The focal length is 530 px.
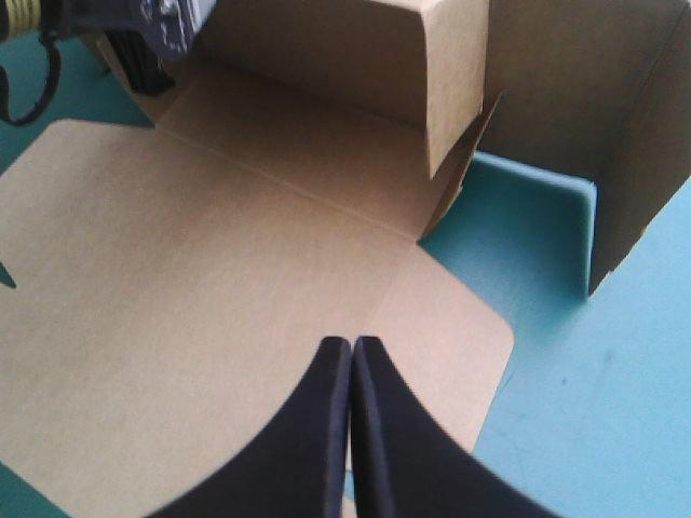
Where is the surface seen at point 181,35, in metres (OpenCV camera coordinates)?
(-0.089, -0.109, 0.295)

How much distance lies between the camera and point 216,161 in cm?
49.1

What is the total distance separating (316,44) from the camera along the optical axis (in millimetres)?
435

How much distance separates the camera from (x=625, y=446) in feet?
1.173

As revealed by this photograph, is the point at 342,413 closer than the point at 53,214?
Yes

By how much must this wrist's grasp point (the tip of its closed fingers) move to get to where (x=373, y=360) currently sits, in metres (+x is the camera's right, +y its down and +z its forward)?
(0.004, -0.007, -0.018)

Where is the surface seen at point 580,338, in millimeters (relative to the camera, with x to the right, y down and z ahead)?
(172, 76, 393)

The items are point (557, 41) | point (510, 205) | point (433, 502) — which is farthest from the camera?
point (510, 205)

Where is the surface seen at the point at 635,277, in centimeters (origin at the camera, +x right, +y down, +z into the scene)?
(22.2, 3.4, 41.0)

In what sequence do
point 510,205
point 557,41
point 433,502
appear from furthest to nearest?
point 510,205 > point 557,41 > point 433,502

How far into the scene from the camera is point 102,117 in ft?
1.732

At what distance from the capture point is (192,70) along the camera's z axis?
541 millimetres

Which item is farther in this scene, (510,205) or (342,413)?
(510,205)

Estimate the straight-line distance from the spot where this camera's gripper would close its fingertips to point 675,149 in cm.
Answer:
23.6

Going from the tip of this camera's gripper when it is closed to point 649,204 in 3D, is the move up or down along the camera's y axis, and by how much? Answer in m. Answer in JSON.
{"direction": "up", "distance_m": 0.049}

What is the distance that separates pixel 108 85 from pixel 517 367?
0.468 metres

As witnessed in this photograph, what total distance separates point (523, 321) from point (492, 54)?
19.4 cm

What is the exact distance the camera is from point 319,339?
0.406 m

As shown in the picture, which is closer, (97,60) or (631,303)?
(631,303)

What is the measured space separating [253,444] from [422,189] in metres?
0.397

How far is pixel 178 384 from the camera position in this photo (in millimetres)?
398

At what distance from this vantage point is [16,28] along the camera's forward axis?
0.276 metres

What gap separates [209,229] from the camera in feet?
1.503

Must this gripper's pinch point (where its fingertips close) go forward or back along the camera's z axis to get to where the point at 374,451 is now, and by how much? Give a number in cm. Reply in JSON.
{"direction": "back", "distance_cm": 4.7}

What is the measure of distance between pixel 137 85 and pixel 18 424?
261 millimetres

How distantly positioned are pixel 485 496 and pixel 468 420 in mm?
331

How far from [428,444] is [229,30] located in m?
0.468
